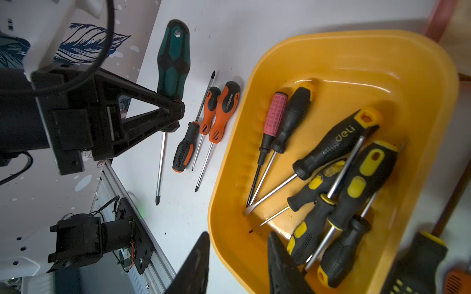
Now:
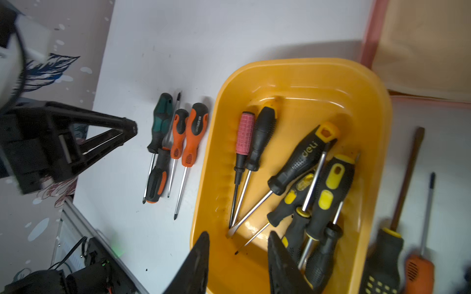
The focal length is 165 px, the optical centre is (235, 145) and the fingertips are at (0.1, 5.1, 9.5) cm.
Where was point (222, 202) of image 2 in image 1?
[243, 180]
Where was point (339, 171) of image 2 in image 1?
[378, 157]
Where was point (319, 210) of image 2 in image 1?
[347, 198]
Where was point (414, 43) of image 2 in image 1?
out of view
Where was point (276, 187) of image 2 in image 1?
[301, 170]
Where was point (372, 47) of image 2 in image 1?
[440, 26]
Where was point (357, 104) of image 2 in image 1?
[409, 89]
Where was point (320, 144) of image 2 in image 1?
[357, 129]
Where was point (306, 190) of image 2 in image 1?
[334, 176]
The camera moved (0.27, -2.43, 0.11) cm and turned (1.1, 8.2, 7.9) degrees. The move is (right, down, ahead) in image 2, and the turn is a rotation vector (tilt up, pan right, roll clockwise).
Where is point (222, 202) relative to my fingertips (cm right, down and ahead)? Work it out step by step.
Same point in image 1: (243, 180)
Lens distortion: small
With the camera's turn undone = (243, 180) rotated by (-1.1, -8.2, -7.9) degrees = (224, 184)
Parallax in y = 184 − 202 = -18 px
Pixels from centre = 184 − 145 = 39 px
Depth = (focal length × move down − pixels from centre × move ahead) ÷ parallax = (165 × (-2.43) − 39 × 0.11) ÷ (-18) = (-400.95 − 4.29) ÷ (-18) = -405.24 ÷ (-18) = 22.5 cm
Right of the camera ≈ -1.8 cm
Down from the camera ≈ 7.3 cm
Offset = (right, down, depth) − fingertips = (-1.8, 7.3, 22.5) − (0.1, 5.1, 9.5) = (-1.9, 2.2, 13.0) cm
If I closed now, would that point be between the fingertips? no
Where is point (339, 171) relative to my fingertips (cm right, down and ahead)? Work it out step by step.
Same point in image 1: (378, 157)
Lens distortion: small
With the camera's turn undone = (378, 157) rotated by (-1.1, -8.2, -7.9) degrees = (342, 143)
Parallax in y = 143 − 171 = -28 px
Pixels from centre = 143 − 145 = -2 px
Depth = (focal length × move down − pixels from centre × move ahead) ÷ parallax = (165 × (-2.43) − (-2) × 0.11) ÷ (-28) = (-400.95 − (-0.22)) ÷ (-28) = -400.73 ÷ (-28) = 14.3 cm
Right of the camera ≈ 9.0 cm
Down from the camera ≈ 2.1 cm
Offset = (right, down, depth) − fingertips = (9.0, 2.1, 14.3) − (0.1, 5.1, 9.5) = (8.9, -3.0, 4.8) cm
If I closed now, would that point be between the fingertips? no
